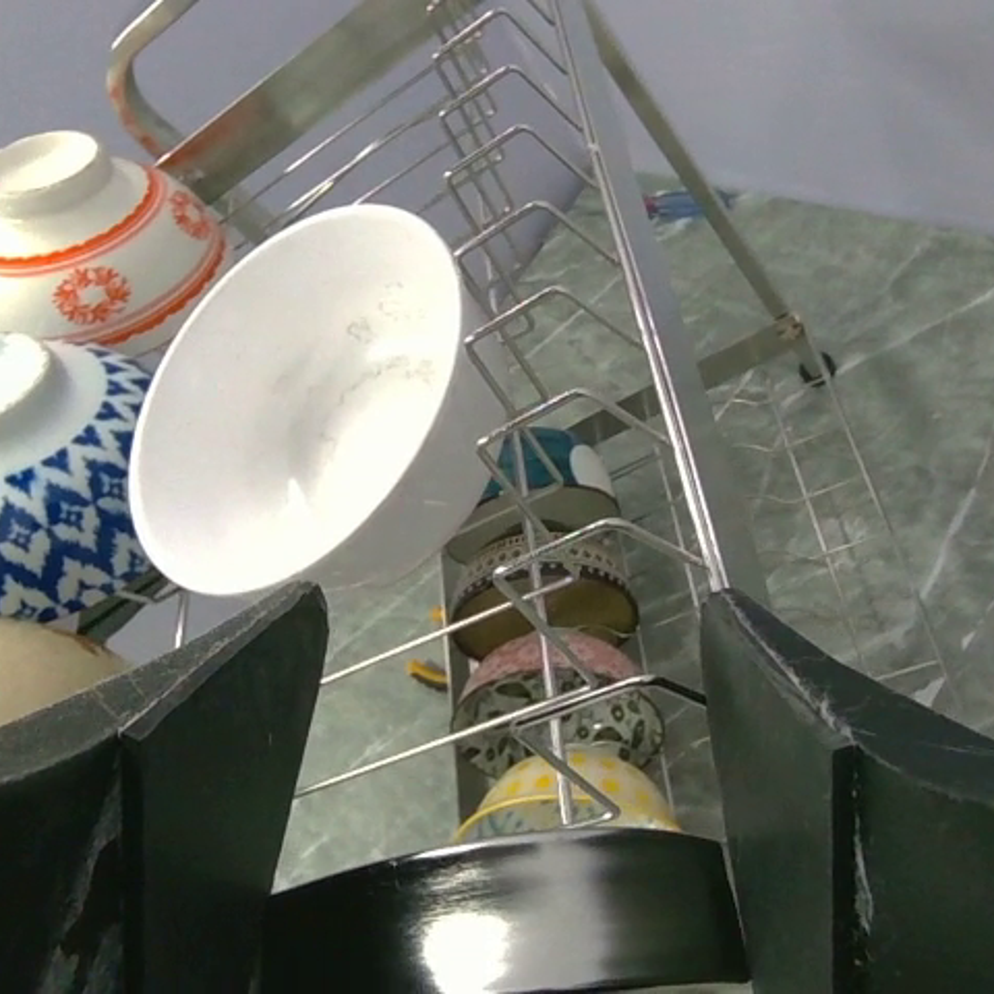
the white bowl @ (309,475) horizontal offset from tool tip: 0.061 meters to the left
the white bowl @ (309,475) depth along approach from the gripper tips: 0.083 meters
